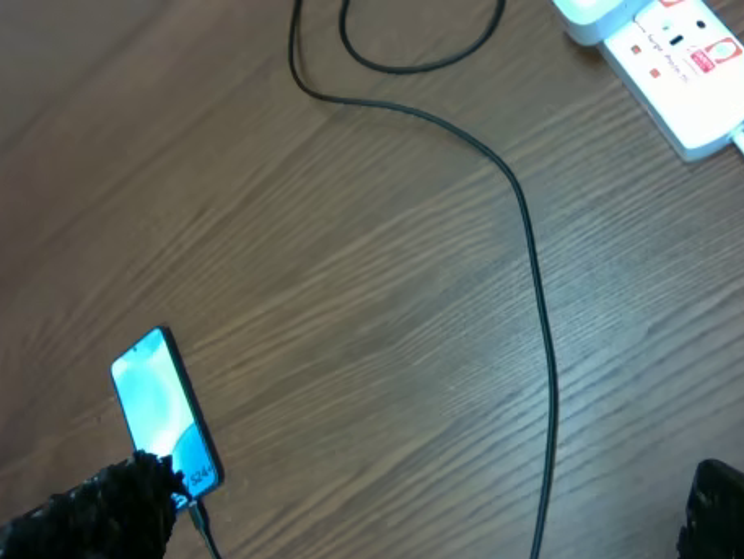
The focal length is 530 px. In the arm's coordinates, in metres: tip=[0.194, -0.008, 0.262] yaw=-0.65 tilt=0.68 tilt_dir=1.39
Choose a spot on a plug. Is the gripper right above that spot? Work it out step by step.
Plug: pixel (694, 75)
Where the gripper would land: (578, 408)
Error right in the picture ≈ 0.082 m
Error up in the picture ≈ 0.209 m
Picture right, in the arm's axes = (cos(yaw), sin(yaw)) = (cos(-0.65), sin(-0.65)) = (0.796, -0.605)
Picture up, in the arm's axes = (-sin(yaw), cos(yaw)) = (0.605, 0.796)
Move = error right × picture right + error up × picture up = 0.082 × (0.796, -0.605) + 0.209 × (0.605, 0.796) = (0.192, 0.117) m
Target = tip + move = (0.194, -0.008) + (0.192, 0.117) = (0.386, 0.109) m
Distance to move = √(0.192² + 0.117²) = 0.225 m
Lined up (within 0.02 m)? 0.225 ≥ 0.02, so no
